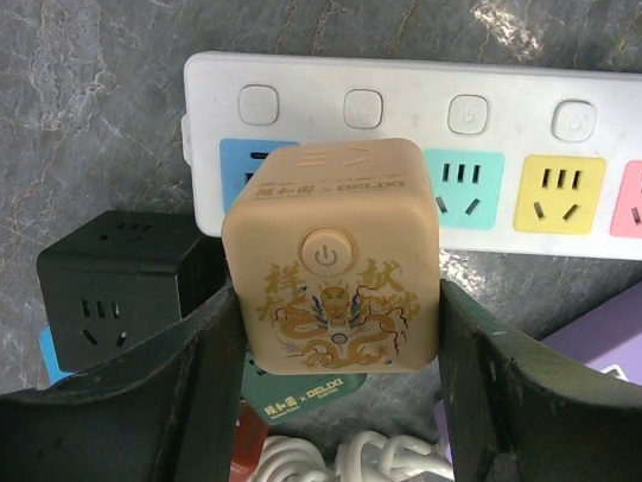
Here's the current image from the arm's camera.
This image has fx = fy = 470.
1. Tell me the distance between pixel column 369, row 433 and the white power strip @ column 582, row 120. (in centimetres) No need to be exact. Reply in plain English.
I get 20 centimeters.
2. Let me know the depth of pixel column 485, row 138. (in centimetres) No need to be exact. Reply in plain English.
That's 18 centimeters.
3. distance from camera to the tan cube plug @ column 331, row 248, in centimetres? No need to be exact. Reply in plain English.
Roughly 12 centimeters.
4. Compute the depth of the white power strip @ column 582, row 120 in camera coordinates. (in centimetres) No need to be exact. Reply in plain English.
17 centimeters from the camera.
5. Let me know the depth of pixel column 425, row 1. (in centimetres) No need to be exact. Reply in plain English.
Roughly 19 centimeters from the viewpoint.
